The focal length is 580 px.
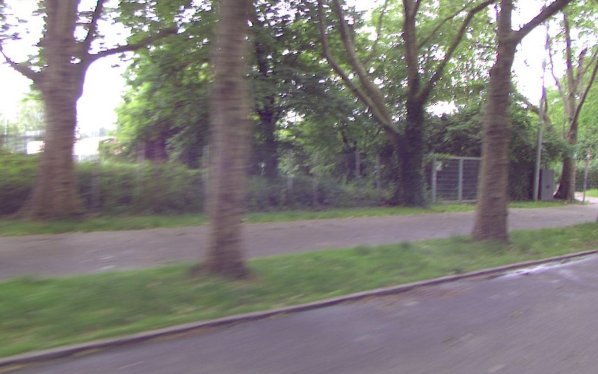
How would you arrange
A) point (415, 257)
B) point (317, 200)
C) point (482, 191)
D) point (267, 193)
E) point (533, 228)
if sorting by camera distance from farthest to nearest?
point (317, 200)
point (267, 193)
point (533, 228)
point (482, 191)
point (415, 257)

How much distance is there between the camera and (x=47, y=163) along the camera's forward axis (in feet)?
42.4

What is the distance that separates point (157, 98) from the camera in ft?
82.1

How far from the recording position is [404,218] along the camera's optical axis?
1794 cm

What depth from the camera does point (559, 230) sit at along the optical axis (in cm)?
1615

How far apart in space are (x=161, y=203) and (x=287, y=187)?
4.89 metres

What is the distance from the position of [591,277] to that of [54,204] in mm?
10946

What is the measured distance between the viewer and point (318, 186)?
22434mm

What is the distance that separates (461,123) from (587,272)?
19872 mm

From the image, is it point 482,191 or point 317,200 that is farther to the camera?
point 317,200

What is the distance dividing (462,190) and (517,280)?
18625mm

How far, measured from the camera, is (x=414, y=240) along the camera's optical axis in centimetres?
1244

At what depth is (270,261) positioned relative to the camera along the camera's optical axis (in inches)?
371

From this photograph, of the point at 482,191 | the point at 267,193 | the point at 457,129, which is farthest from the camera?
the point at 457,129

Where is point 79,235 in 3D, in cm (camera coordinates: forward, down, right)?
(1133, 94, -442)

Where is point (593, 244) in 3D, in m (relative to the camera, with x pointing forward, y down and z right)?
(13.89, 1.28, 6.86)

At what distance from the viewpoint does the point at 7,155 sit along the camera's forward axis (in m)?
13.4

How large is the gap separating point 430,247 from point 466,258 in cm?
102

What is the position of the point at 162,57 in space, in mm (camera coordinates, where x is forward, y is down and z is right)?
(23564, -5177, -5675)

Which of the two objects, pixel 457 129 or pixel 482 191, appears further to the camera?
pixel 457 129

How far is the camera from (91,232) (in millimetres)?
11950

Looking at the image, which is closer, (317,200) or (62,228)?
(62,228)

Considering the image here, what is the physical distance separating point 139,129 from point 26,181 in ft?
44.0
